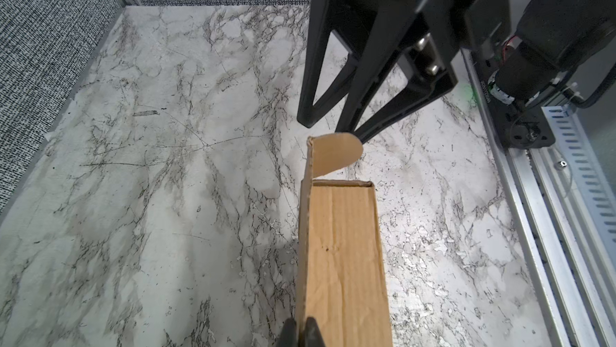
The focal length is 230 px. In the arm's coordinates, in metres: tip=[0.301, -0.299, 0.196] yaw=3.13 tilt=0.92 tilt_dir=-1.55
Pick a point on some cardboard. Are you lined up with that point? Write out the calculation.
Cardboard: at (342, 295)
Where the gripper would land, going straight down: (296, 328)
Error right in the picture ≈ 0.023 m
Error up in the picture ≈ 0.013 m
Picture right, in the arm's axes = (cos(yaw), sin(yaw)) = (cos(3.13), sin(3.13)) = (-1.000, 0.012)
Picture up, in the arm's axes = (-sin(yaw), cos(yaw)) = (-0.012, -1.000)
Move = error right × picture right + error up × picture up = 0.023 × (-1.000, 0.012) + 0.013 × (-0.012, -1.000) = (-0.023, -0.013) m
New position = tip + move = (0.301, -0.299) + (-0.023, -0.013) = (0.278, -0.312) m
Distance to move = √((-0.023)² + (-0.013)²) = 0.026 m
Lined up (within 0.02 m)? 0.026 ≥ 0.02, so no
